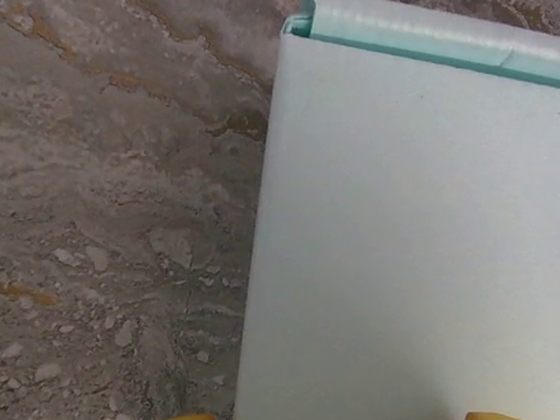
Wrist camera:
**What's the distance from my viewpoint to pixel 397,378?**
About 8.9 centimeters

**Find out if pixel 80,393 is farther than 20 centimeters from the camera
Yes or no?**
No

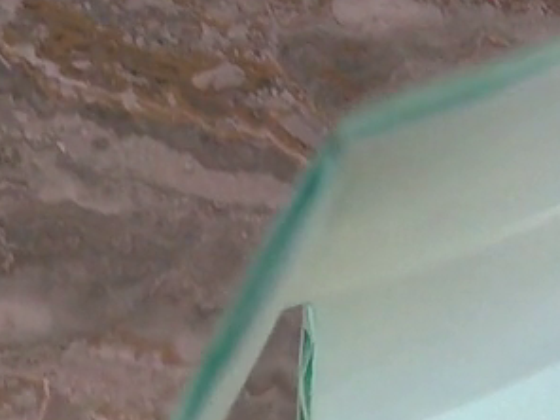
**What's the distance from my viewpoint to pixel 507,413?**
About 20.4 centimeters

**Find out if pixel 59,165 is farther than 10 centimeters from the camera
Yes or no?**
Yes

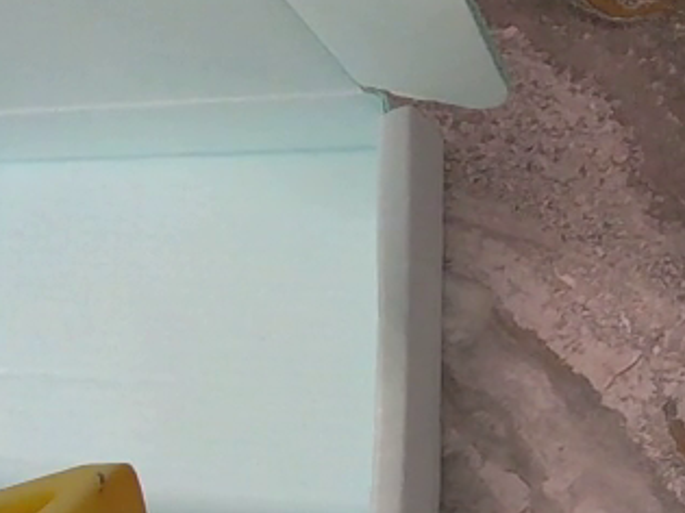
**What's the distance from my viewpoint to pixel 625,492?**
About 17.7 centimeters

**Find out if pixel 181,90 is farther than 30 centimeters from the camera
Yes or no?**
No

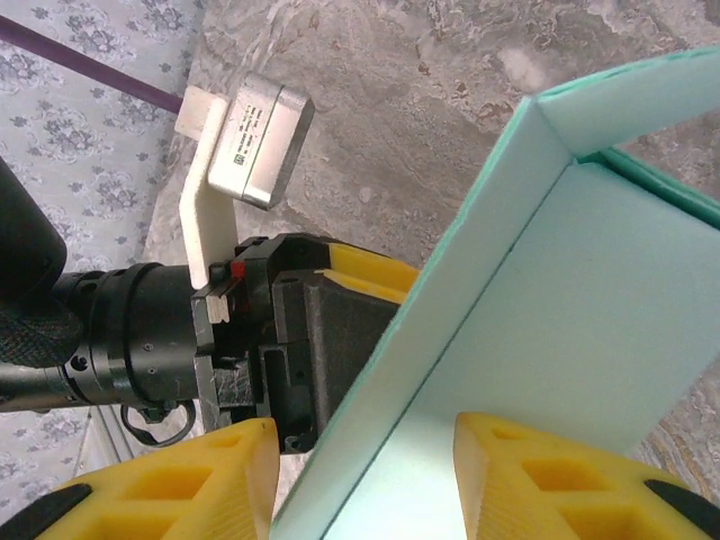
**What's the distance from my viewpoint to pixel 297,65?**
About 35.8 centimeters

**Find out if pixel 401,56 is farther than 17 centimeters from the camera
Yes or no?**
Yes

